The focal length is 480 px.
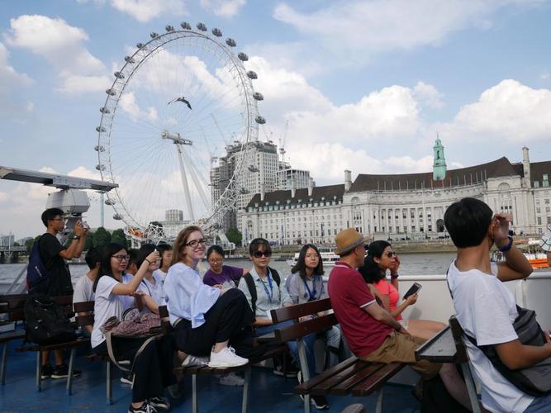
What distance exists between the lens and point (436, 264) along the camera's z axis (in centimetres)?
5384

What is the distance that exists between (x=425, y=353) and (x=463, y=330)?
0.83ft

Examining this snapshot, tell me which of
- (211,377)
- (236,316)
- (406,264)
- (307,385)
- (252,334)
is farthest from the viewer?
(406,264)

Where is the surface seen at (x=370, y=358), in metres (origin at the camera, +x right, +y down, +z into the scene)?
(0.71, 1.15, 3.60)

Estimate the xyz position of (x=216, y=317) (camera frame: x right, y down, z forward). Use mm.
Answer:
(-464, 866, 3734)

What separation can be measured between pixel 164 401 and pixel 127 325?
0.76 meters

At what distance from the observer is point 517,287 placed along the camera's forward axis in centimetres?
466

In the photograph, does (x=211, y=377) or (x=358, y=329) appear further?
(x=211, y=377)

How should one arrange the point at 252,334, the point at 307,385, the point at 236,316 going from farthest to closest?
the point at 252,334 > the point at 236,316 > the point at 307,385

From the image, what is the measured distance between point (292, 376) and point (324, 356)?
0.43m

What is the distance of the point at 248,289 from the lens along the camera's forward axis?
529cm

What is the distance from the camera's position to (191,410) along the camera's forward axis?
423cm

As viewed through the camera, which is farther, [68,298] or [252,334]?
[68,298]

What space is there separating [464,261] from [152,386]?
287 centimetres

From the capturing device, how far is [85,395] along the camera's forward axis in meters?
4.73

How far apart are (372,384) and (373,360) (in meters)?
0.58

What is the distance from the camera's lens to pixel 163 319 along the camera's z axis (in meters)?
4.34

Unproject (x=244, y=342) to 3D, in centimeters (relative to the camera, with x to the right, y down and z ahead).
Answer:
(-27, 118, 415)

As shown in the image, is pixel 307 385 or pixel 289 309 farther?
pixel 289 309

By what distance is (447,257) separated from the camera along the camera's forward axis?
7162 centimetres

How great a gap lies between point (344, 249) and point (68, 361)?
4.32 m

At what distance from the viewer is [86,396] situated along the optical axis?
15.4ft

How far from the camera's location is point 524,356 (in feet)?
7.27
